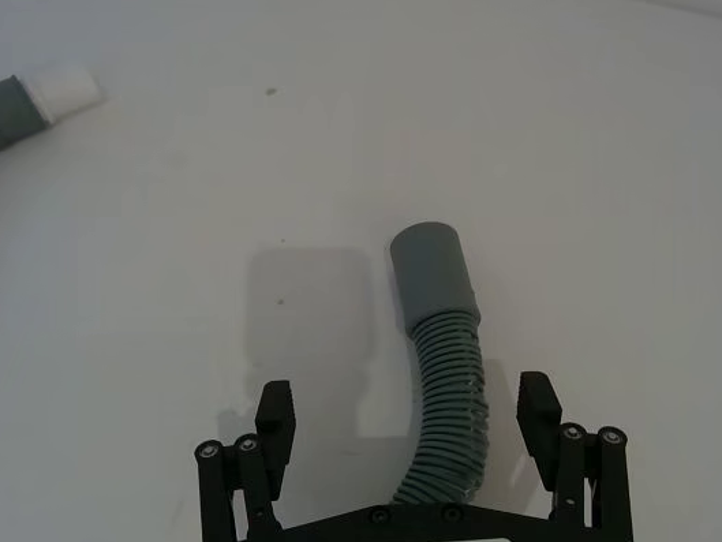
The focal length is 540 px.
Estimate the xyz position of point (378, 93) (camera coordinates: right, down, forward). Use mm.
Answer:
(10, -96, 293)

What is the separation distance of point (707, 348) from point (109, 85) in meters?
0.318

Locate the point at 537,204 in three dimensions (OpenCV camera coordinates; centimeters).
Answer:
(8.7, -3.3, 26.1)

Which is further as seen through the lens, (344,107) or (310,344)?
(344,107)

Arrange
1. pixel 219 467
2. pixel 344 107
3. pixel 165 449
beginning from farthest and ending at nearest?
pixel 344 107, pixel 165 449, pixel 219 467

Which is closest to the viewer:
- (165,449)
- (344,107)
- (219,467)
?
(219,467)

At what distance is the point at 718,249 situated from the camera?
0.242 m

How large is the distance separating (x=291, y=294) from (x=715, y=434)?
17.4 centimetres

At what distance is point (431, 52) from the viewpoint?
31.1 cm

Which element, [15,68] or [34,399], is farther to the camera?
[15,68]

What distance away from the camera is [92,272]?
9.24 inches

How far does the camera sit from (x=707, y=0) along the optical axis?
35.0 cm

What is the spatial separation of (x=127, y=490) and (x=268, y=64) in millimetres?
225

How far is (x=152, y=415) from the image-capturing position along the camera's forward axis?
20.0 cm

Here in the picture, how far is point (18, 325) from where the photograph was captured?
8.75 inches

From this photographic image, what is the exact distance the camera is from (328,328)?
21.8 centimetres

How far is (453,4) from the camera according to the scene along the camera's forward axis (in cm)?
33.5

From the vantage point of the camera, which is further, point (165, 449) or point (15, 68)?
point (15, 68)

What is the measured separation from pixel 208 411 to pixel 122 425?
3.2 centimetres

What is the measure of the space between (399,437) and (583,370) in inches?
3.11

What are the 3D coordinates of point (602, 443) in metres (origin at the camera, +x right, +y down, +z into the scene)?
(0.065, 0.046, 0.139)

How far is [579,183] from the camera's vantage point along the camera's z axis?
268 mm

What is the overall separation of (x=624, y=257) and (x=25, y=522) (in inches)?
10.23
